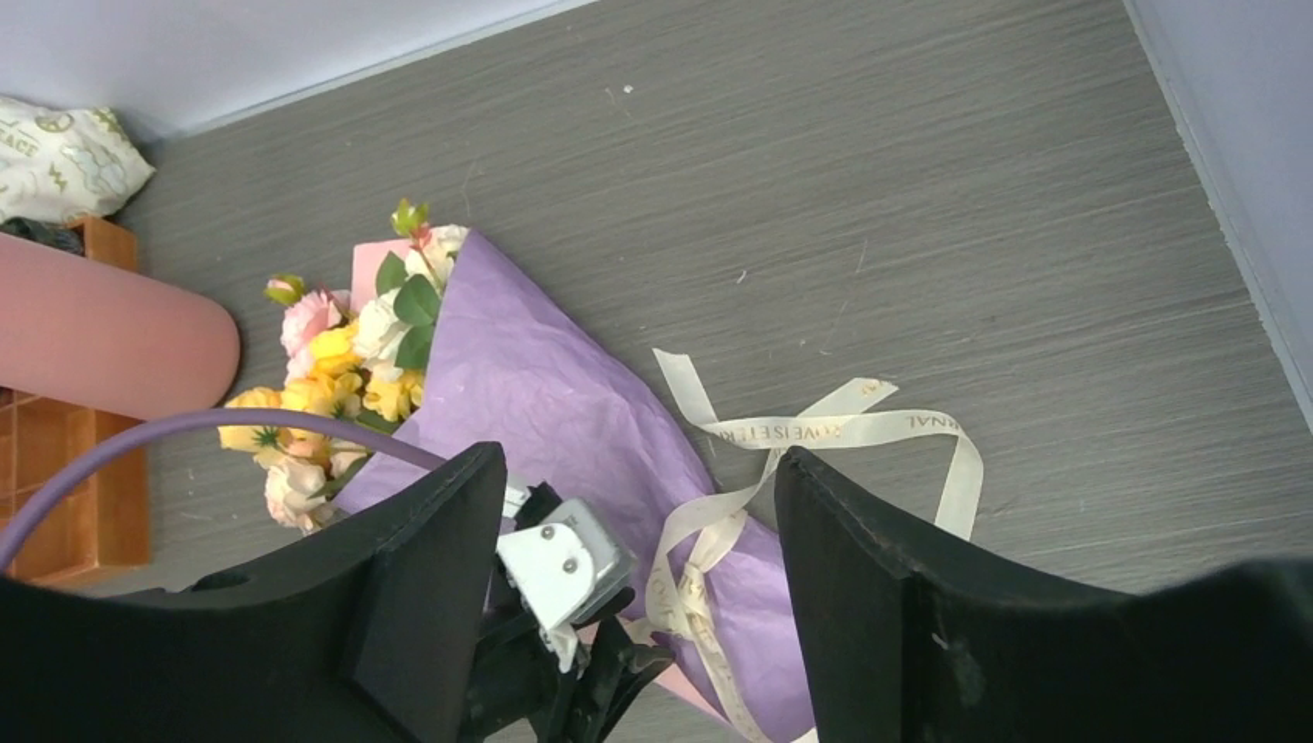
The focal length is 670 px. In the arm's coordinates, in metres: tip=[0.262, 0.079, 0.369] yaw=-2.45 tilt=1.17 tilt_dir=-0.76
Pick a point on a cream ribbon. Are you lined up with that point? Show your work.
Cream ribbon: pixel (836, 424)
Going straight down, the gripper lands at: (766, 536)
Offset right in the image ≈ 0.055 m
Offset up in the image ≈ 0.079 m
Image right, in the arm's axes = (cos(yaw), sin(yaw)) = (cos(-2.45), sin(-2.45)) = (-0.770, -0.638)
Image up, in the arm's axes = (-sin(yaw), cos(yaw)) = (0.638, -0.770)
Move = offset right × image right + offset up × image up = 0.055 × (-0.770, -0.638) + 0.079 × (0.638, -0.770) = (0.008, -0.096) m
Target = tip + move = (0.262, 0.079) + (0.008, -0.096) = (0.270, -0.017) m
Length of the move = √(0.008² + (-0.096)²) = 0.096 m
Lined up (within 0.02 m)? 0.096 ≥ 0.02, so no
